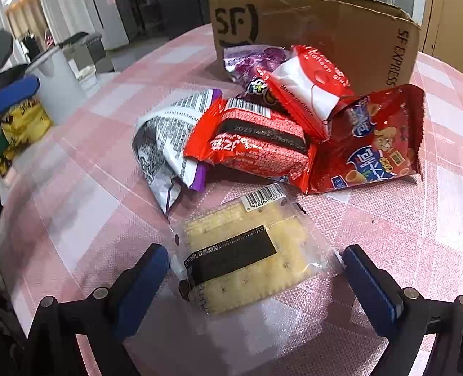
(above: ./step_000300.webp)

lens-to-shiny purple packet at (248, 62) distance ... 15.6 centimeters
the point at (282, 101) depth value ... 12.5 centimeters
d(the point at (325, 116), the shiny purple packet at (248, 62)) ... 7.9 centimeters
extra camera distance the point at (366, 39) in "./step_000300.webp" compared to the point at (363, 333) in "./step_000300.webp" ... 3.0 centimeters
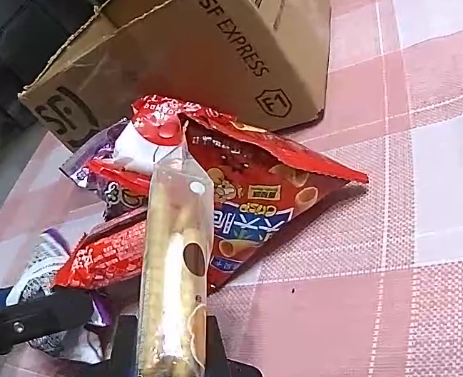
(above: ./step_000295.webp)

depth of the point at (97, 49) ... 24.0 centimeters
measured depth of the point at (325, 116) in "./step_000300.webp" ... 12.4 centimeters
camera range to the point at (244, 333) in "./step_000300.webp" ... 9.8 centimeters
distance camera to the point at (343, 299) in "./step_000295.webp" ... 16.7 centimeters
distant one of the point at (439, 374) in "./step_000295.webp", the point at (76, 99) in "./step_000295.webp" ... The point at (76, 99) in "./step_000295.webp"
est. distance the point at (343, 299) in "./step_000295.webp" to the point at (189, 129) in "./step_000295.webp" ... 9.0 centimeters
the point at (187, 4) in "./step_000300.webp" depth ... 147.4 centimeters
